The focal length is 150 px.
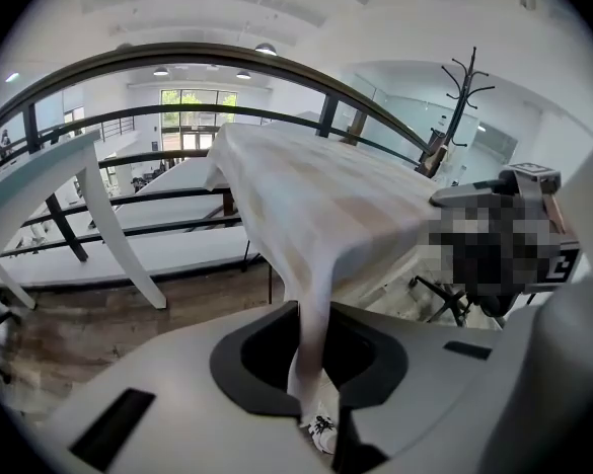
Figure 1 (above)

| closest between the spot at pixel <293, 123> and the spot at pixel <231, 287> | the spot at pixel <293, 123> |
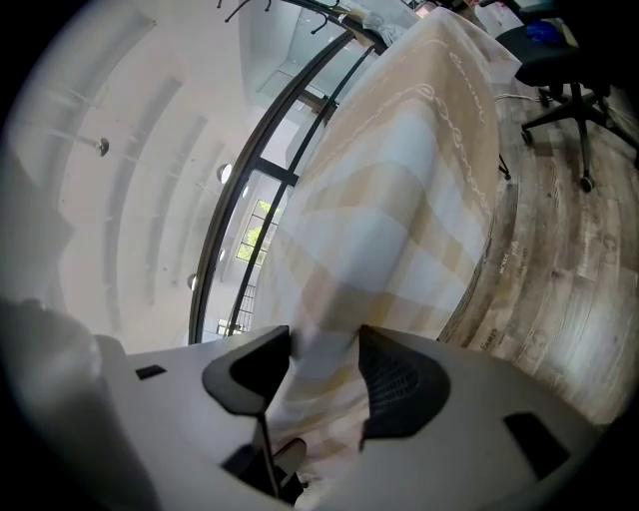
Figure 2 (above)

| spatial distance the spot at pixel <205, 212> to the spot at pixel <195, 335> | 189.3 inches |
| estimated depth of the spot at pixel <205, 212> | 154.0 inches |
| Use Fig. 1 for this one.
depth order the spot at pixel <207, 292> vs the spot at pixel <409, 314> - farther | the spot at pixel <409, 314> |
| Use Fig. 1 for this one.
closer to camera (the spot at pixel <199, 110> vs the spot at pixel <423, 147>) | the spot at pixel <199, 110> |
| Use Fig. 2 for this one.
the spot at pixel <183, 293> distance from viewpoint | 141.3 inches |
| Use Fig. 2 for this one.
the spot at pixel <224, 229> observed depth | 22.3 inches |
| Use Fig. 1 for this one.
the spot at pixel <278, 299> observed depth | 28.8 inches |
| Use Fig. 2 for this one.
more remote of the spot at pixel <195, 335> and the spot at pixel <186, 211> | the spot at pixel <186, 211> |
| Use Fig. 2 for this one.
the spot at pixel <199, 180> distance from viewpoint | 123.9 inches |
